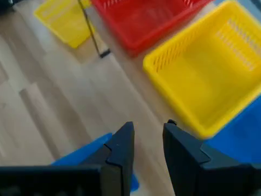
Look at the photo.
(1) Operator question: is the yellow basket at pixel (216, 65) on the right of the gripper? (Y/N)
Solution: Y
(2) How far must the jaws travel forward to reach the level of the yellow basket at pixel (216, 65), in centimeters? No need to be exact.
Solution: 17 centimeters
